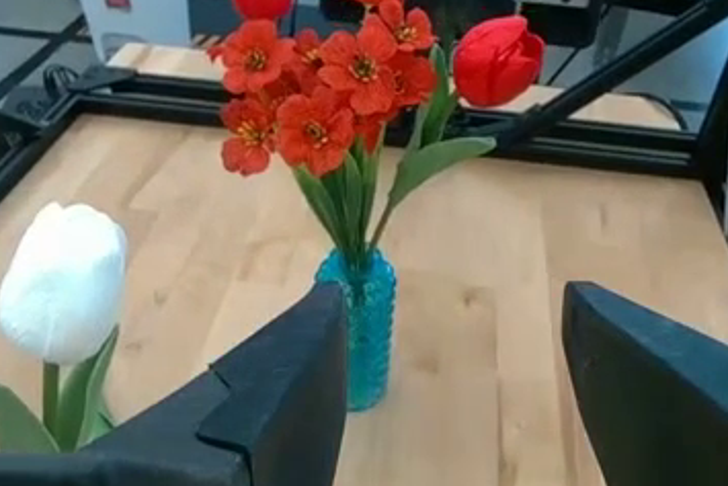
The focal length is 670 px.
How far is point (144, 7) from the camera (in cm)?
237.2
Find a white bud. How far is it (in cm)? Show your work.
Pixel: (62, 284)
Opposite edges: (34, 355), (99, 211)
Size in pixels = sqrt((99 - 34)^2 + (355 - 211)^2) = 158 px
Actual size: about 4.4 cm
Distance = focal length * actual size / size in pixels = 670 * 4.4 / 158 = 18.7 cm
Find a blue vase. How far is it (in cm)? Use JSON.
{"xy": [368, 284], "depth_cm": 43.3}
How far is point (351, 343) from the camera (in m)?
0.452
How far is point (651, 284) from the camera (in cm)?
63.1
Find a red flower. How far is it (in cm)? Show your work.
Pixel: (499, 48)
Opposite edges: (458, 91), (530, 33)
Size in pixels = sqrt((530 - 458)^2 + (91 - 33)^2) = 92 px
Actual size: about 3.9 cm
Distance = focal length * actual size / size in pixels = 670 * 3.9 / 92 = 28.4 cm
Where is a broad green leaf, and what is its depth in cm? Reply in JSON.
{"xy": [21, 431], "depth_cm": 18.6}
